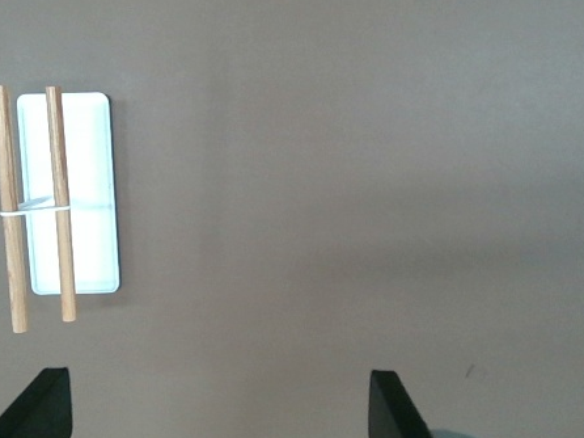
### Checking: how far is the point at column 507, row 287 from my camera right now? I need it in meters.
about 0.676 m

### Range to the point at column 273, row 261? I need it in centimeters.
about 63.6 cm

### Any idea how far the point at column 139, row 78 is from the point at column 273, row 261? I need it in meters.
about 0.274 m

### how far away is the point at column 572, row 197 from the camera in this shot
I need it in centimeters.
about 66.8 cm

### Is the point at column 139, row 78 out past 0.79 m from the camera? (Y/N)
N

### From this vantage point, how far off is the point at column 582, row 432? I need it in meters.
about 0.718 m

